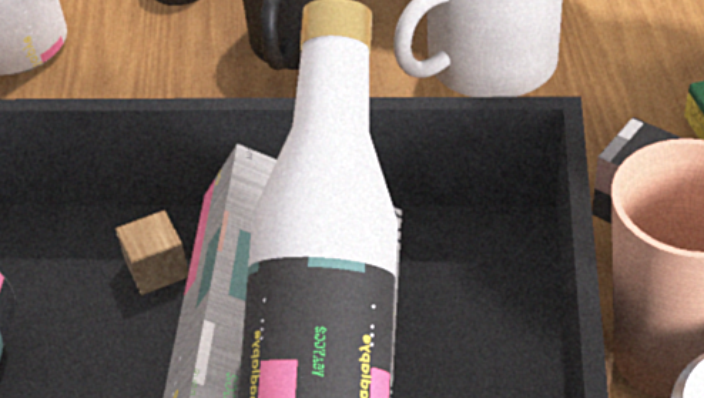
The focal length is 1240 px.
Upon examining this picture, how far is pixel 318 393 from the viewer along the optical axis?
1.511 feet

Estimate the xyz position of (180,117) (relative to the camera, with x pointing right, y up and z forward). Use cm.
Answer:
(-9.0, 4.3, 65.2)

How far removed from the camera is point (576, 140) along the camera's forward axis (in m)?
0.613

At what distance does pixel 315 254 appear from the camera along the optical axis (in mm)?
476

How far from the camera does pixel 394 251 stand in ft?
1.637

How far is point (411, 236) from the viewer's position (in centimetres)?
67.3

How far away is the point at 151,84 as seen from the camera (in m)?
0.781

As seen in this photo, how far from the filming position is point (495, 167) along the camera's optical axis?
66.3 centimetres

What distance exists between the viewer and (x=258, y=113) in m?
0.646

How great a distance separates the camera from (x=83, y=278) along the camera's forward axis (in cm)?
66.7
